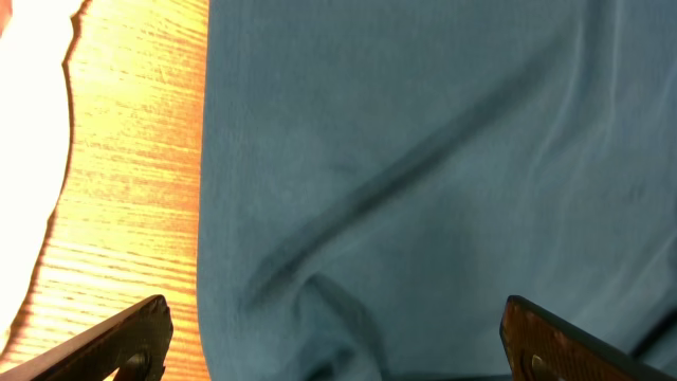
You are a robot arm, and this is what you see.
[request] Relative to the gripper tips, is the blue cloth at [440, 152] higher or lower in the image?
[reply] higher
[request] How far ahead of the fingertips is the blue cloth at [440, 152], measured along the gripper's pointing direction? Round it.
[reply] 15 centimeters
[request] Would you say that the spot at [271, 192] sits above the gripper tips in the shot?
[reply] yes
